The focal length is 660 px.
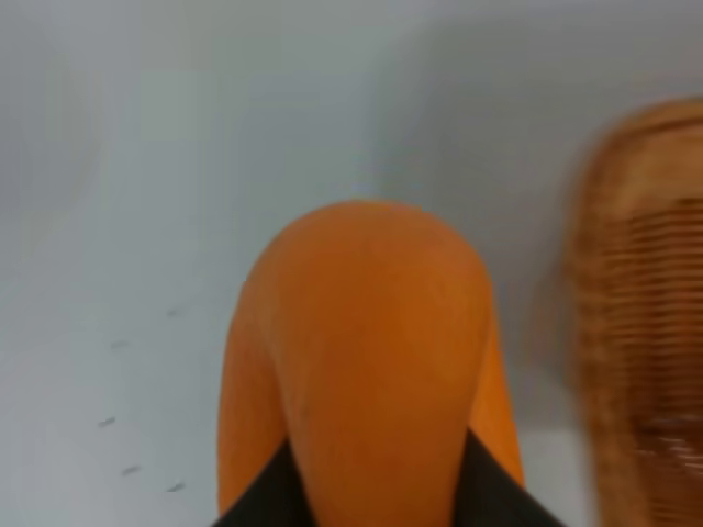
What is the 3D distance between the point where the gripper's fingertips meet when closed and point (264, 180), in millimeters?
217

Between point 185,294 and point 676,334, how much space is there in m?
0.234

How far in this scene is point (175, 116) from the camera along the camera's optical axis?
1.039 ft

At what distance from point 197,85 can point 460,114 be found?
0.126 m

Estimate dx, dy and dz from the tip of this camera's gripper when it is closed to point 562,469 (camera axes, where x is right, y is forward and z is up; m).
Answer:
(0.102, 0.219, -0.073)

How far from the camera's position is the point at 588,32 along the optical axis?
1.057 ft

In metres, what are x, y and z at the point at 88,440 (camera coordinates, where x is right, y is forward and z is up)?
(-0.131, 0.329, -0.085)

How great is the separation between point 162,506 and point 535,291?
0.703ft

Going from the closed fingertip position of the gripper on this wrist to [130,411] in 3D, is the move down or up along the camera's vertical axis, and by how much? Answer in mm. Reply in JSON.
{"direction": "down", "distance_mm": 40}

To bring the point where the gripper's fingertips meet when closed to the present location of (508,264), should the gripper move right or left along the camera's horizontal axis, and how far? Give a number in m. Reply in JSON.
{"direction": "right", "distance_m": 0.072}

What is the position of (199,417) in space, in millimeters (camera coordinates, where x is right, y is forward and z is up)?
(-78, 331, -74)

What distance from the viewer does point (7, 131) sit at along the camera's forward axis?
0.313 meters

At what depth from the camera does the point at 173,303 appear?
325 mm

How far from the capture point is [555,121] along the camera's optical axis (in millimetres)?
327

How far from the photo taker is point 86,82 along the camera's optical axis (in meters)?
0.313

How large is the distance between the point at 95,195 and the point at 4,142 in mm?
47

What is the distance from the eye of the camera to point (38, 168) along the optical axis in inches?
12.43

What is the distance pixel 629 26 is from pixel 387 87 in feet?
0.394

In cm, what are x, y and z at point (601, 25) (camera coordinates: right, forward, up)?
(11.7, 32.2, 11.6)

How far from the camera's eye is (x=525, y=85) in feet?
1.062

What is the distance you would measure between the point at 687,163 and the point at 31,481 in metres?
0.339

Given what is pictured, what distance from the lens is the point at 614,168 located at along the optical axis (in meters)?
0.252
